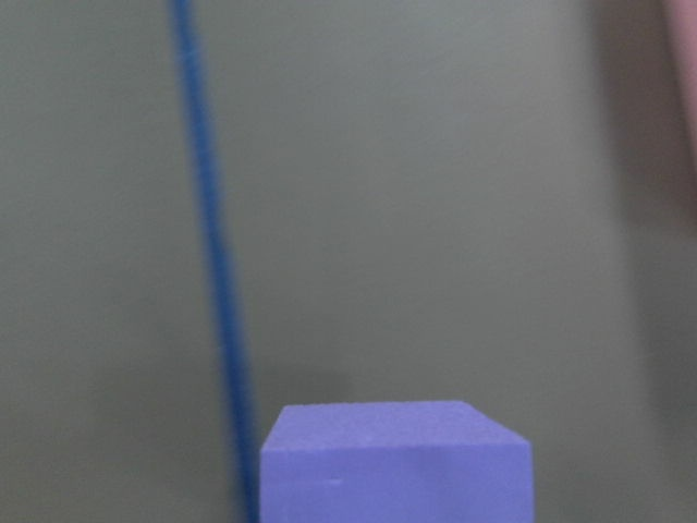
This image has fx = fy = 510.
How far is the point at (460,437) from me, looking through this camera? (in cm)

About 12.0 centimetres.

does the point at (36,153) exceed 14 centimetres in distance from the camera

Yes.

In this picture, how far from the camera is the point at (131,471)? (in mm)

About 205 millimetres.

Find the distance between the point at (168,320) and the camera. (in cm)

About 21.6 centimetres.

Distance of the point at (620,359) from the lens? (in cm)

About 23.8 centimetres.

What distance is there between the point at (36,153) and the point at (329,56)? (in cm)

About 13.9 centimetres.

